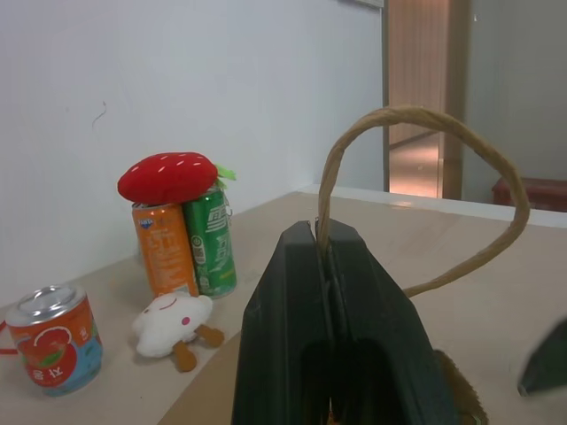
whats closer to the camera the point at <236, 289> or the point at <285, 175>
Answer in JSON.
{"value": "point at <236, 289>"}
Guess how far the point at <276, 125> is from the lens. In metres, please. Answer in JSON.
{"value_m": 0.849}
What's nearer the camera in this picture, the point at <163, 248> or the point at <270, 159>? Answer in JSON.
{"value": "point at <163, 248>"}
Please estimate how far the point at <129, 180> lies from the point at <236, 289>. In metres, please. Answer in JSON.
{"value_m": 0.198}
